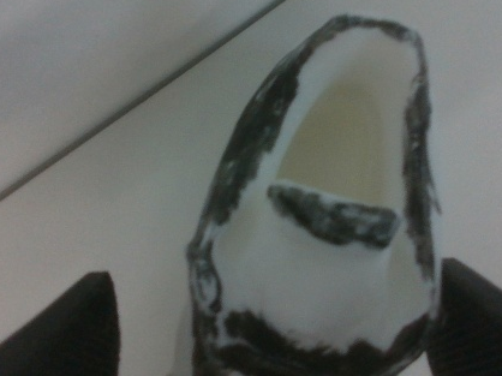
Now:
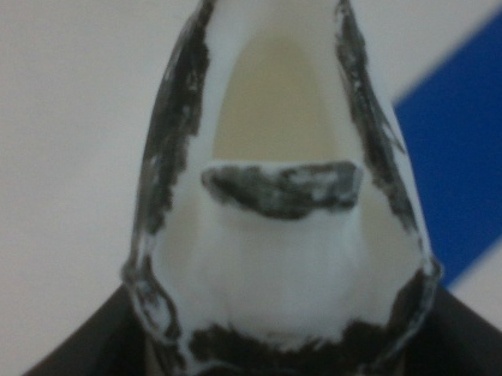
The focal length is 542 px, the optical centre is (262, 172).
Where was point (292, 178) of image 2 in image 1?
moved
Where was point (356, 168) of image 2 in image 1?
moved
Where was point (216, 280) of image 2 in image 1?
moved
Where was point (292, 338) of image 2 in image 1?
moved
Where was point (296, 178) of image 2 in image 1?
moved
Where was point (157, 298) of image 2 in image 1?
on the gripper
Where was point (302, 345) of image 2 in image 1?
moved
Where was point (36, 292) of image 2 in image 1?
out of view
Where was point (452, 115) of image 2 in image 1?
out of view
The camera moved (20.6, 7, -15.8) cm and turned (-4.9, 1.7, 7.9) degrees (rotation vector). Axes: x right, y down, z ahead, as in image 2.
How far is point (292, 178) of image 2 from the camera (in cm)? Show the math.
Same point in image 1: it moved, so can't triangulate
Estimated depth ≈ 9.8 cm
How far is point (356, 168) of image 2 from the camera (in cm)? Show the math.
Same point in image 1: it moved, so can't triangulate
Estimated depth ≈ 10.8 cm
